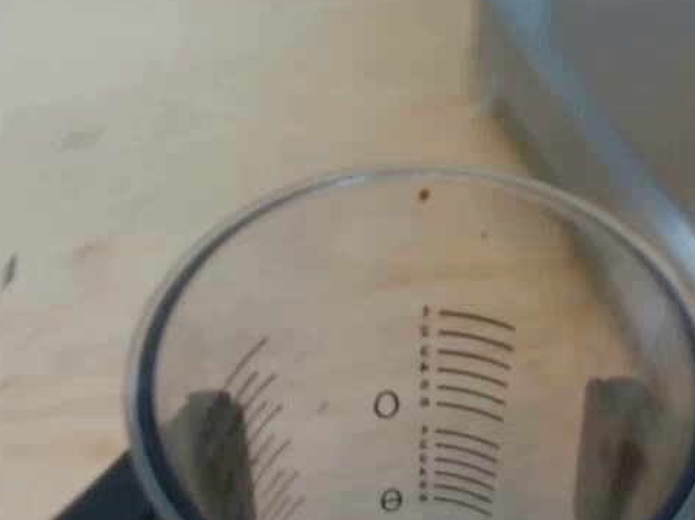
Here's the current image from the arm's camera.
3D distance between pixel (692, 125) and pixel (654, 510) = 12.1 cm
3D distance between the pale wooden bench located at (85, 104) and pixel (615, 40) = 20.1 cm
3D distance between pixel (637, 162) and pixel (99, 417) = 14.8 cm
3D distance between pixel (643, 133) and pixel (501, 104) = 10.1 cm
